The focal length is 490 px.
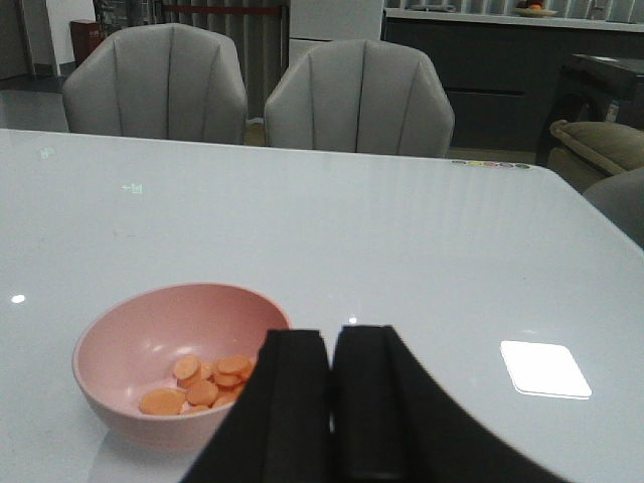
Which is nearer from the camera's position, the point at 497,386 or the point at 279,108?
the point at 497,386

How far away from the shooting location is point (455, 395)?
1.197 feet

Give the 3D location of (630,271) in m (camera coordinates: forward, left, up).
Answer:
(0.558, -0.348, -0.046)

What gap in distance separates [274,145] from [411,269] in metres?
0.798

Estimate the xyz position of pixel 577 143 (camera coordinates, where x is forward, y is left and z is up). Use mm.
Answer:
(1488, -769, 258)

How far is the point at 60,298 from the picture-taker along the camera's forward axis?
1.476 ft

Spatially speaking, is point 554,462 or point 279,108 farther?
point 279,108

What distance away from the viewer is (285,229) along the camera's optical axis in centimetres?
60.4

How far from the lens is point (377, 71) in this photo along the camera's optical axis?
4.252 ft

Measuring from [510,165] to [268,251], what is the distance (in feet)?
1.754

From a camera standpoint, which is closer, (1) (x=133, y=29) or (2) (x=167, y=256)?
(2) (x=167, y=256)

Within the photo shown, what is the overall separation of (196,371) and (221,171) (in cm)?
47.3

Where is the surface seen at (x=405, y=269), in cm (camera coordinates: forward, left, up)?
(53.0, -9.2, -4.2)

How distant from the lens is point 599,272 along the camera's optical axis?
55.1 cm

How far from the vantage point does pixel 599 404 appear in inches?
14.44

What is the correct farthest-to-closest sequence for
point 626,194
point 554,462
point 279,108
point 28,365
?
1. point 279,108
2. point 626,194
3. point 28,365
4. point 554,462

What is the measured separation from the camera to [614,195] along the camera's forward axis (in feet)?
2.357

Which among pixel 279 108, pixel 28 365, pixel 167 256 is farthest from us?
pixel 279 108

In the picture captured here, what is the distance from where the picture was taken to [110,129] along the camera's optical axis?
1351mm

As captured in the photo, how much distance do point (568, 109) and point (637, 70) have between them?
332 mm

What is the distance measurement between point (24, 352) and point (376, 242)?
0.366 metres

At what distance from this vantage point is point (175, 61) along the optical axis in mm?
1361

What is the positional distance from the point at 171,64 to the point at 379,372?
1.420 meters
